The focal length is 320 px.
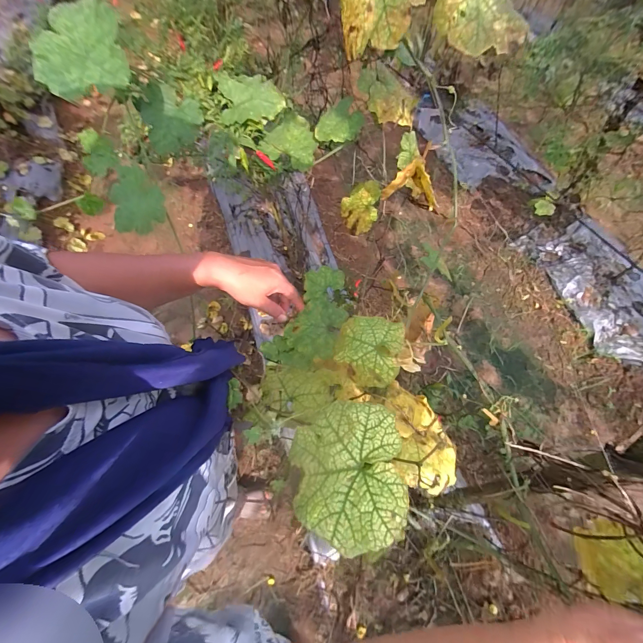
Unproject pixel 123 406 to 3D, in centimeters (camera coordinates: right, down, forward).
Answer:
(-14.4, 6.2, 23.1)

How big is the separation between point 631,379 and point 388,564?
1.272 metres

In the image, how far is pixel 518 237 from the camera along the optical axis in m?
1.750

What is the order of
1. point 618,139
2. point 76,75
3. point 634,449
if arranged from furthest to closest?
point 618,139
point 76,75
point 634,449

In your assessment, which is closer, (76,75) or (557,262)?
(76,75)

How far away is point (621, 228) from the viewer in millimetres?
1797

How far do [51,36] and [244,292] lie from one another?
1.209ft

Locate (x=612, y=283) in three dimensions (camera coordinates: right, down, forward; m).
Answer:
(1.410, -0.185, 1.536)

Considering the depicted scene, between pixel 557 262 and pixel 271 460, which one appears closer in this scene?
pixel 271 460

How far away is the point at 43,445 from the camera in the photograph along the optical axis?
16.6cm

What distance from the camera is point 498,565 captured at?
0.988m

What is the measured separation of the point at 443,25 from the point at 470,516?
1282 millimetres

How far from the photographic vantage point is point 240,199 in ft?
5.336

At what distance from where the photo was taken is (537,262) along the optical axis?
5.433 feet

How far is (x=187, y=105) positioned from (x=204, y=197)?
141.0cm

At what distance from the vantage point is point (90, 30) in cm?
36.9

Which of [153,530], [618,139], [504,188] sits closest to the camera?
[153,530]

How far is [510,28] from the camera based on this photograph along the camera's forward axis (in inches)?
13.55

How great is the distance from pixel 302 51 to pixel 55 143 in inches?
76.08

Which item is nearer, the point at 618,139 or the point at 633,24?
the point at 633,24

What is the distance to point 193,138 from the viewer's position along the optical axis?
19.48 inches

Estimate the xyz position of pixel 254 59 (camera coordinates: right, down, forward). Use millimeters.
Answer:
(-198, -778, 943)

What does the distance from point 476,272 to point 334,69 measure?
1330mm
